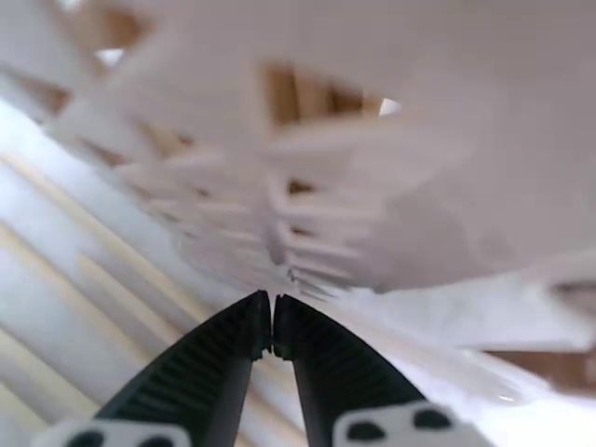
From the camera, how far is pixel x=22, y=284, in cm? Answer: 15.1 cm.
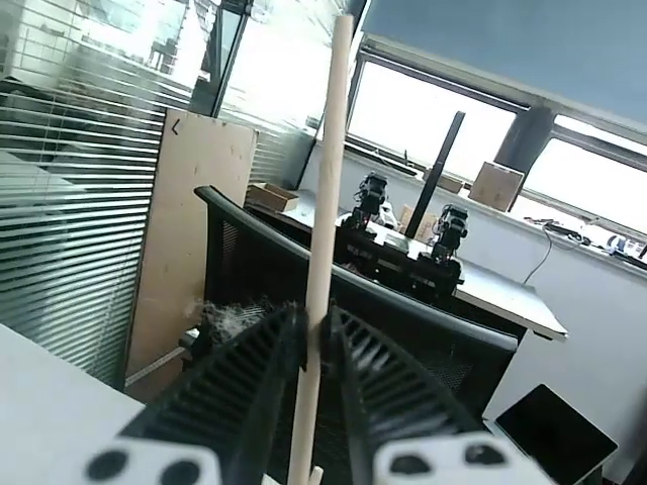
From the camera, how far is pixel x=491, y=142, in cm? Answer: 197.0 cm.
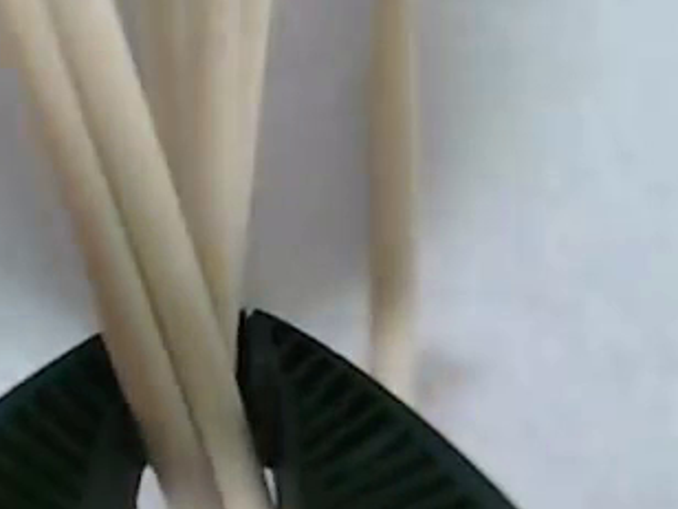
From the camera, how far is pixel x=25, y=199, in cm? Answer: 13.0 cm.
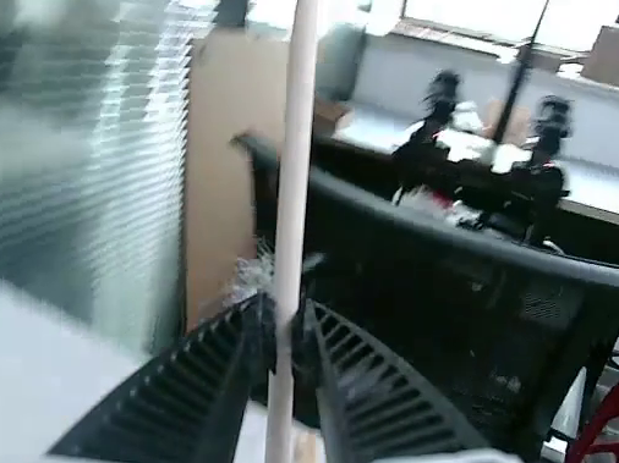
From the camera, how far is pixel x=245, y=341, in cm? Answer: 11.3 cm.
